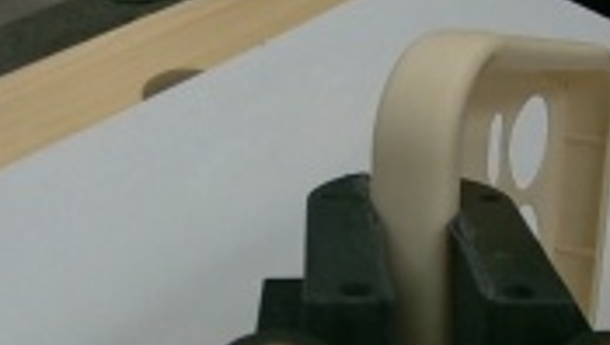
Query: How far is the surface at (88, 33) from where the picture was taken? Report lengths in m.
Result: 1.669 meters
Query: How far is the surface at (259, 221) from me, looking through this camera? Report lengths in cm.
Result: 36.3 centimeters
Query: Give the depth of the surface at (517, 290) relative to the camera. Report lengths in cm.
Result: 7.9 centimeters
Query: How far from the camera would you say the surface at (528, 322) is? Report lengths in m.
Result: 0.076 meters
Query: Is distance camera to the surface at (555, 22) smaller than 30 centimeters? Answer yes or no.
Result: no
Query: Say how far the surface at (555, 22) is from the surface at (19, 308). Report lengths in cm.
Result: 37.5 centimeters
